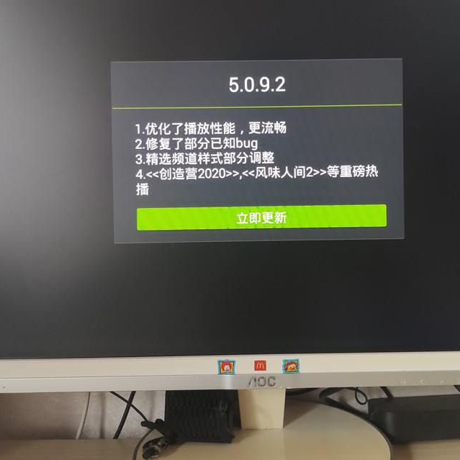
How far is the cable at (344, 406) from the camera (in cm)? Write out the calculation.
Edges: (318, 397), (367, 414)
True size: about 5.2 cm
Apparent size = sqrt((367 - 318)^2 + (414 - 397)^2) = 52 px
Focal length: about 580 px
Depth = focal length * true size / apparent size = 580 * 5.2 / 52 = 58.0 cm
